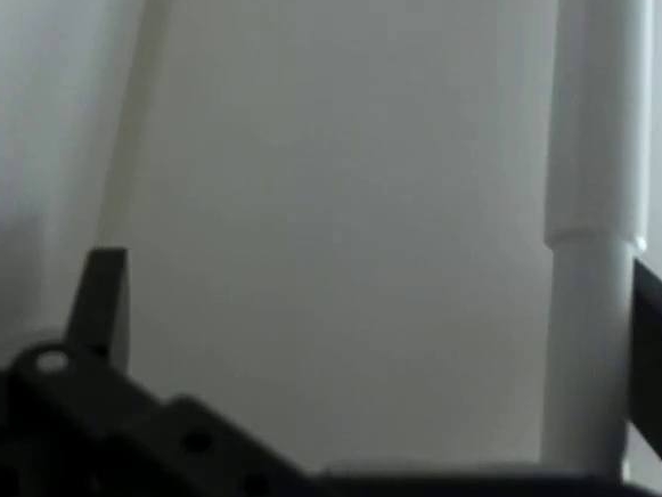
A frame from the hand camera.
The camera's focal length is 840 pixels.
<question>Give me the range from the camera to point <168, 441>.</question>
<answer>approximately 9.1 centimeters</answer>
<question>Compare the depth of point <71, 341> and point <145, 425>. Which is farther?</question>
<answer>point <71, 341></answer>
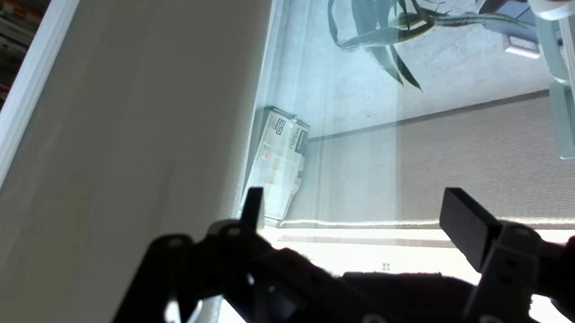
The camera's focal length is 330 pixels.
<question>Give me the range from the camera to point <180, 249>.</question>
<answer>approximately 10.4 centimeters</answer>
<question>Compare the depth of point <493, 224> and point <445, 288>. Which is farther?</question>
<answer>point <493, 224></answer>
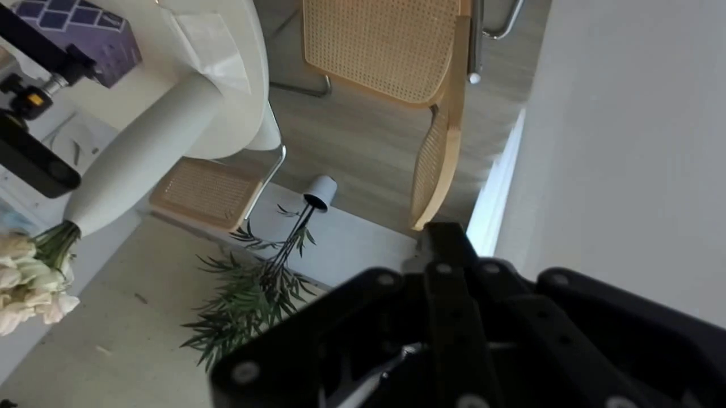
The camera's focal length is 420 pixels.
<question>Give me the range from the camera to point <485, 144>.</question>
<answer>approximately 176.2 centimeters</answer>
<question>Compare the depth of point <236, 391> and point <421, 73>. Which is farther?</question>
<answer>point <421, 73></answer>
